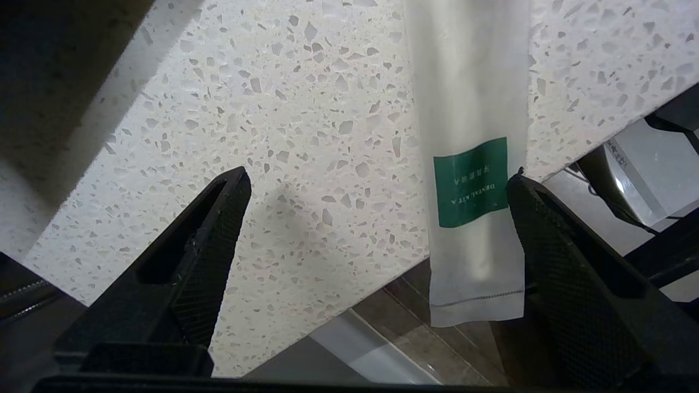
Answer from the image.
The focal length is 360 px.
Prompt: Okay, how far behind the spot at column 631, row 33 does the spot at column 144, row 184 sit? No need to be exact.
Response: 4 centimetres.

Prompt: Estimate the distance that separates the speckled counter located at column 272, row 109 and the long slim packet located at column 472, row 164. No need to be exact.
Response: 7 centimetres.

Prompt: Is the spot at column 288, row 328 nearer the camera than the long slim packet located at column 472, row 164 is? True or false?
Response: False.

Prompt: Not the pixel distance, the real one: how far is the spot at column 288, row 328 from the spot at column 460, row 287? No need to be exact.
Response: 9 centimetres.

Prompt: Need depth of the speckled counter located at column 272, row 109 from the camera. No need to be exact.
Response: 13 centimetres.

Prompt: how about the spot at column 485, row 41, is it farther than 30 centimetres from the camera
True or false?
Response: False.

